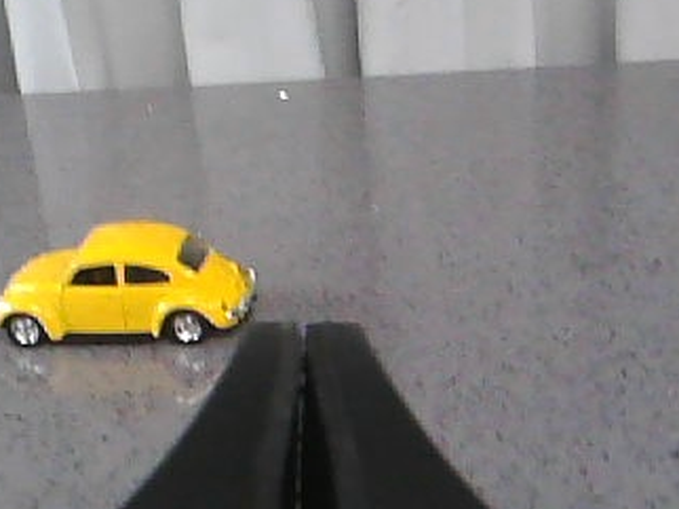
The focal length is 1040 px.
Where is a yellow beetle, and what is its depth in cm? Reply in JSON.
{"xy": [150, 277], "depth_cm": 41.9}
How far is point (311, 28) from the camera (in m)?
0.771
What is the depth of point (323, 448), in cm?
8.8
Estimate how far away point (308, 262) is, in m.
0.486
